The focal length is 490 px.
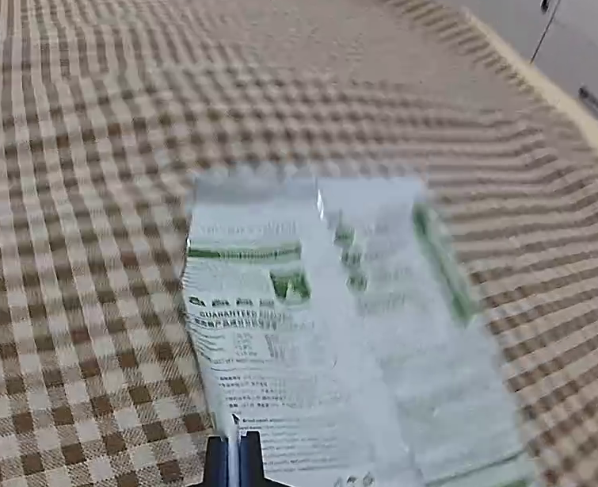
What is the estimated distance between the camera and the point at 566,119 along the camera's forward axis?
467mm

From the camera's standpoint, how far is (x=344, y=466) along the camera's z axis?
0.134 m

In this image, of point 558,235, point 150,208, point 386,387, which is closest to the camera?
point 386,387

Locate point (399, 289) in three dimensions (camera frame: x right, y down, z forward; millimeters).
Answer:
(41, 18, 196)

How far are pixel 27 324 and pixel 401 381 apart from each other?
0.127 m

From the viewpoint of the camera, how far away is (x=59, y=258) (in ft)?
0.522

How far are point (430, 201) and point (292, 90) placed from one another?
0.364 feet

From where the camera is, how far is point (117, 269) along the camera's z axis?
16.3 cm

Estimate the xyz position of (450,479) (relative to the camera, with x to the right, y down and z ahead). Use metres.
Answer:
(0.051, 0.073, 0.139)

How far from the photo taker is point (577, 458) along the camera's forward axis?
0.161m

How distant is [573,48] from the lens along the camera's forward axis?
950mm

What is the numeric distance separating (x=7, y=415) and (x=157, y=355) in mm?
50

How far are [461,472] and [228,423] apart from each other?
0.260 ft

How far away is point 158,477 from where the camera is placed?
114mm

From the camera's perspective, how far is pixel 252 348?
0.156 meters

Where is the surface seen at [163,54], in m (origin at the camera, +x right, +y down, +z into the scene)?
(-0.085, -0.129, 0.301)

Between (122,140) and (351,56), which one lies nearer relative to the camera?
(122,140)

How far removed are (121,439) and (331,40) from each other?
0.375 m

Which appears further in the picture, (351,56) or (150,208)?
(351,56)

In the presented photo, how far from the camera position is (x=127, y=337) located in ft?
0.471

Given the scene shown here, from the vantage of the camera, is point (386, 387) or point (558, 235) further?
point (558, 235)

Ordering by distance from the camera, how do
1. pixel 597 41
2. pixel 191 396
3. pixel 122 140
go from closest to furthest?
pixel 191 396 → pixel 122 140 → pixel 597 41
